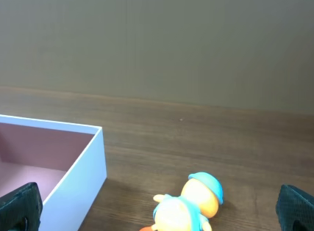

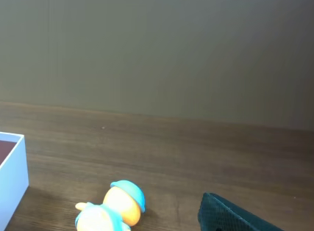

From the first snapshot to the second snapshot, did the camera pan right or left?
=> right
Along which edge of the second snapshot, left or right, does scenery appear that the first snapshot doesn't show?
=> right
